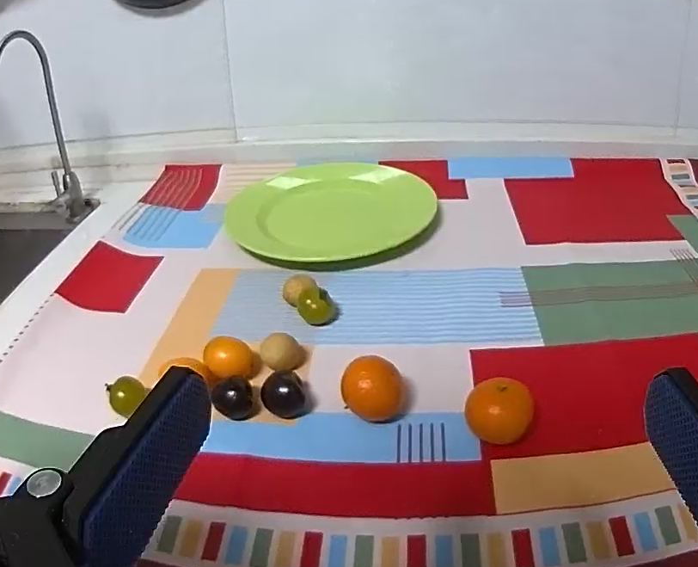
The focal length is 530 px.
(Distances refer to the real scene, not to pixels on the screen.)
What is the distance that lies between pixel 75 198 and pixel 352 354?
1.548 feet

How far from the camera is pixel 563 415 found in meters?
0.31

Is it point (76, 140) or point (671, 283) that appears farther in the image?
point (76, 140)

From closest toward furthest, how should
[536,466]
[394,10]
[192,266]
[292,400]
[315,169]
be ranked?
[536,466], [292,400], [192,266], [394,10], [315,169]

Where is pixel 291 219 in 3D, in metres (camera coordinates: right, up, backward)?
(-0.060, 0.065, -0.550)

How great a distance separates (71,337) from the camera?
0.41 m

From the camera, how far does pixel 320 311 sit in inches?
15.70

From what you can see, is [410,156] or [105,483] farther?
[410,156]

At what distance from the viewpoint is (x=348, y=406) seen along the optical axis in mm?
316

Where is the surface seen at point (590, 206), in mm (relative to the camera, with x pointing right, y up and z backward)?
(264, 80, -534)

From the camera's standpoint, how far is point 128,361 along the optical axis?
38.3 cm

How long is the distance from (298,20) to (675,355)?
0.53 metres

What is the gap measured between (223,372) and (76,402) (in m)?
0.12

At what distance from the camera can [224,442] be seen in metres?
0.32

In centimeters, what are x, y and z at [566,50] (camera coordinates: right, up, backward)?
(25.6, 27.6, -54.9)

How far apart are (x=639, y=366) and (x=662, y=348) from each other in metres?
0.03

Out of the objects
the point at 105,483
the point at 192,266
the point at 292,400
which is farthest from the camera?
the point at 192,266

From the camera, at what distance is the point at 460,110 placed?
61.1 cm

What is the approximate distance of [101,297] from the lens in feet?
1.49

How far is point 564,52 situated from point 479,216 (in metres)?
0.24

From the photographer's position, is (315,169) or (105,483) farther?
(315,169)

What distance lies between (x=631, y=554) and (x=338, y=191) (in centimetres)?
47.7

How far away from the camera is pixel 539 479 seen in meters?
0.27
